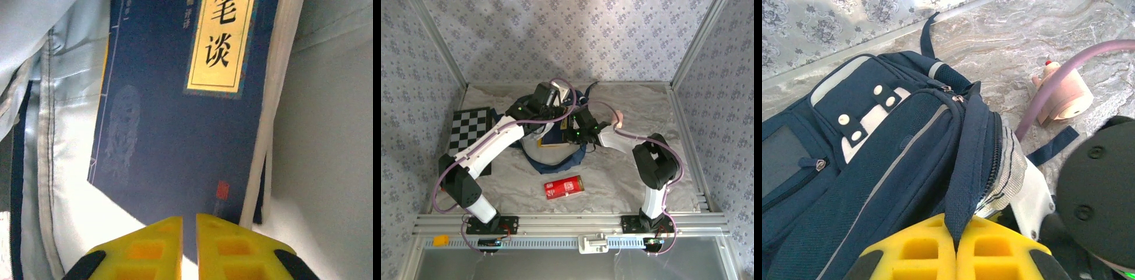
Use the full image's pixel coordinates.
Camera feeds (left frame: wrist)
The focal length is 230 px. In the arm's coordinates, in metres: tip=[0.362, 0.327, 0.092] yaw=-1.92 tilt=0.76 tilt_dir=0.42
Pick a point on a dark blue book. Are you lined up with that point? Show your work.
Dark blue book: pixel (174, 117)
Where the gripper would land if lowered vertically: (194, 224)
Offset right in the image: about -0.010 m
Offset up in the image: about 0.047 m
Image right, in the arm's axes = (cos(yaw), sin(yaw)) = (cos(-1.92), sin(-1.92)) = (-0.342, -0.940)
Image up, in the arm's axes = (-sin(yaw), cos(yaw)) = (0.940, -0.342)
Move = offset right * image right + offset up * image up = -0.010 * (-0.342, -0.940) + 0.047 * (0.940, -0.342) = (0.048, -0.007) m
Goal = tip + move = (0.362, 0.327) + (0.048, -0.007) = (0.410, 0.320) m
Distance to move = sqrt(0.048^2 + (-0.007)^2) = 0.049 m
Lined up (within 0.02 m)? 0.049 >= 0.02, so no
